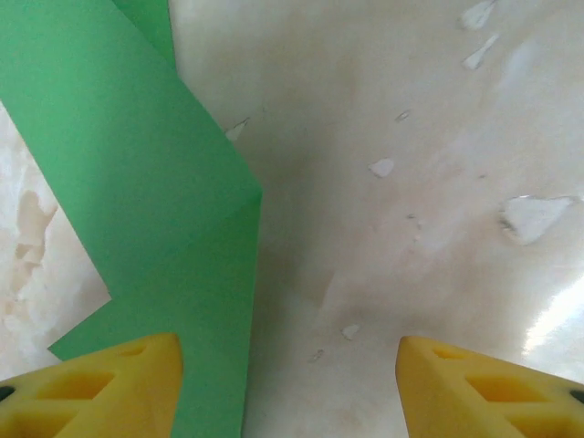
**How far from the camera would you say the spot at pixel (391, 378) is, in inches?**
4.6 in.

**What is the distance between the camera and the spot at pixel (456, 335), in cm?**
The camera is 10.7 cm from the spot at pixel (456, 335).

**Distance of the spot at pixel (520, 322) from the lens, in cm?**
It's roughly 10.0 cm from the lens.

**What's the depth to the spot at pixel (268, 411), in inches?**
Approximately 5.4 in.

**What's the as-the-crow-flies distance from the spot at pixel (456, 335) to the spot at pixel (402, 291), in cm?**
It comes to 2.0 cm.

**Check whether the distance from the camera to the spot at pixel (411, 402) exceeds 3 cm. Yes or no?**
yes

